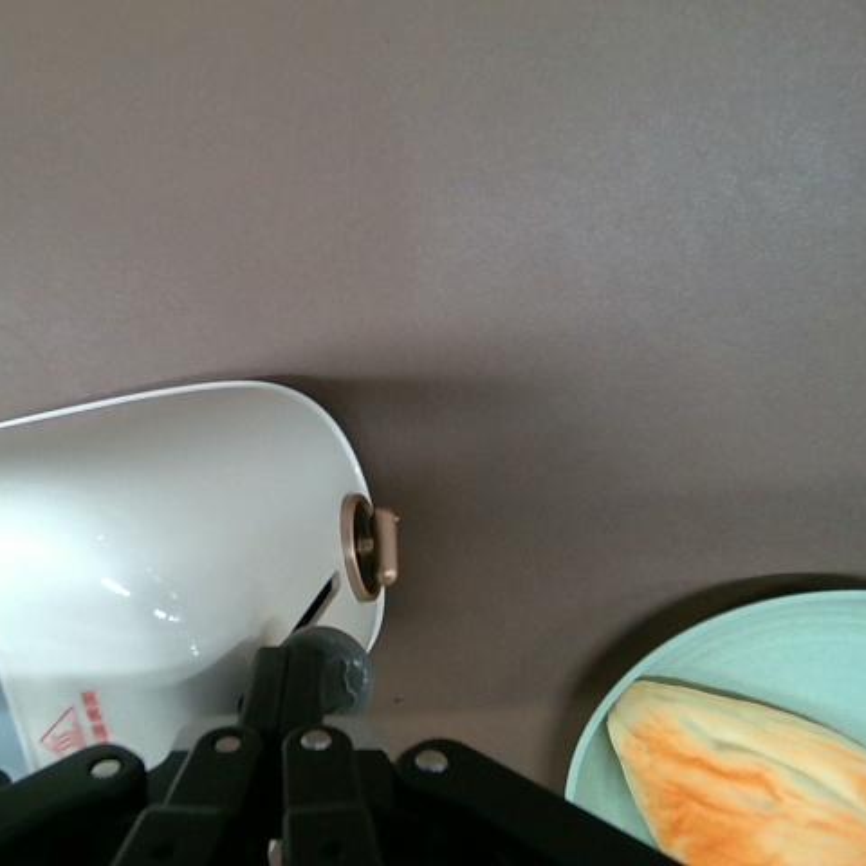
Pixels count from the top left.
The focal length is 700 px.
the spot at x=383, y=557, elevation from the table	48 mm.
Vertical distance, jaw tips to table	145 mm.
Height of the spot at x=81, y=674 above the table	163 mm.
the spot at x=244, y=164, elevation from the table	0 mm.
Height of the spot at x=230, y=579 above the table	134 mm.
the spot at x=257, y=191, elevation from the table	0 mm.
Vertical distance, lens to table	280 mm.
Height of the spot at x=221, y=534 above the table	127 mm.
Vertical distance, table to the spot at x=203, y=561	139 mm.
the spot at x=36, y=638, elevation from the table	163 mm.
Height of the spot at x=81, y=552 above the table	157 mm.
